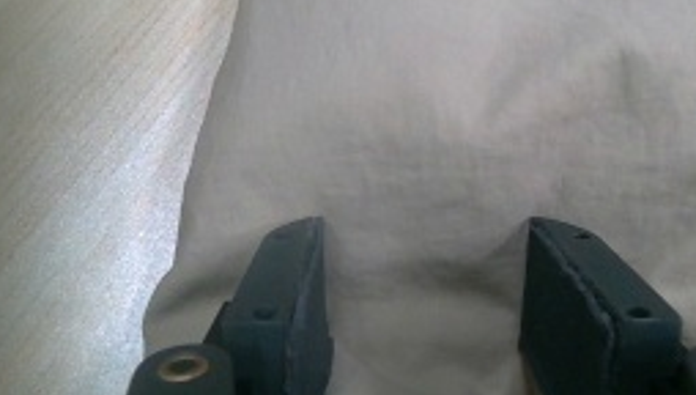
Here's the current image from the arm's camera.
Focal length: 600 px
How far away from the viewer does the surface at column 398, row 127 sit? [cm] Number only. 10
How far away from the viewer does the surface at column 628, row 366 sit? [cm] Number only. 7
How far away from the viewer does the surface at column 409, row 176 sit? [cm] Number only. 10
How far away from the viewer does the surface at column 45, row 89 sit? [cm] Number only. 13
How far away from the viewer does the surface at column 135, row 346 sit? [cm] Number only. 10
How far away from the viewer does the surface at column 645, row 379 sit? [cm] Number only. 7
